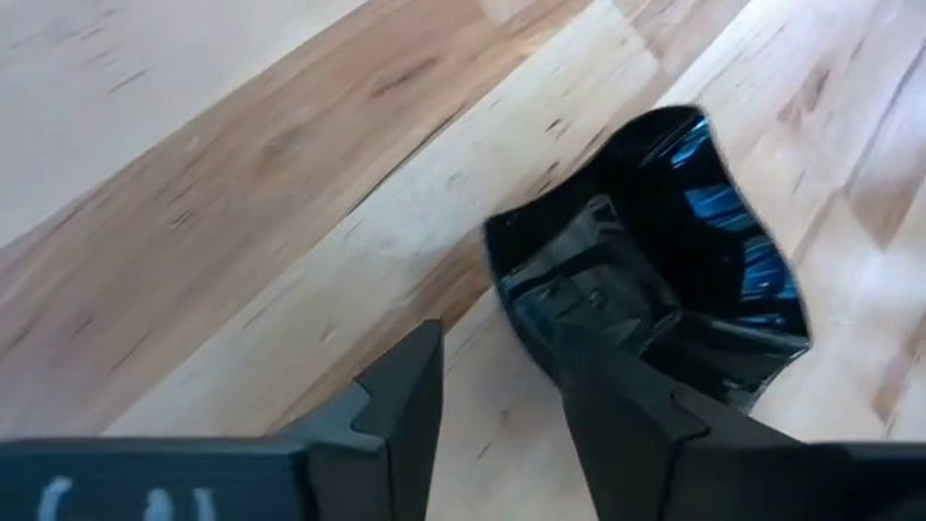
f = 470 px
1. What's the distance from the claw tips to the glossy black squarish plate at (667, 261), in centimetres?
6.0 centimetres
